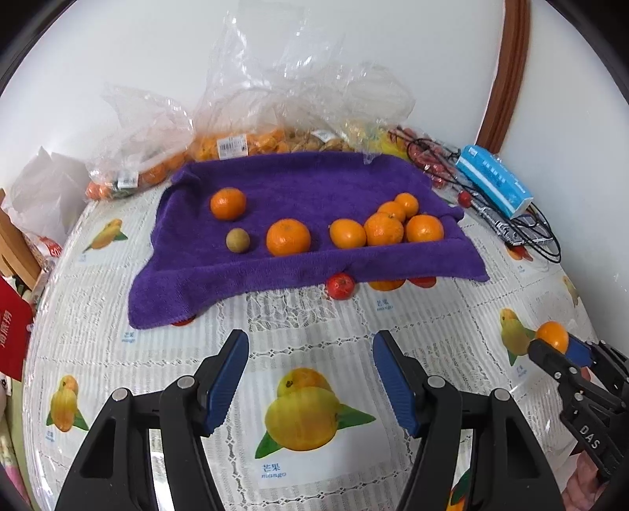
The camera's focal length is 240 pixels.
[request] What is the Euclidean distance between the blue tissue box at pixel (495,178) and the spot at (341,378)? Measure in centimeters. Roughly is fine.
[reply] My estimate is 42 cm.
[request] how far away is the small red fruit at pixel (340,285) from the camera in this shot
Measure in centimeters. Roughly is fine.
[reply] It's roughly 20 cm from the lens.
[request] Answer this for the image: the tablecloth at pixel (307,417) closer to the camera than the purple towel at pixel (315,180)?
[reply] yep
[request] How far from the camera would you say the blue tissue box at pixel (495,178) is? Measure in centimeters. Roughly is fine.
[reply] I'd say 31 cm.
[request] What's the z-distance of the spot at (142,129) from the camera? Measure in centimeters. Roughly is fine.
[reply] Depth: 23 cm.
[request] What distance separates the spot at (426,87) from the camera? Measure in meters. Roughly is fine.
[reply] Approximately 0.39 m.
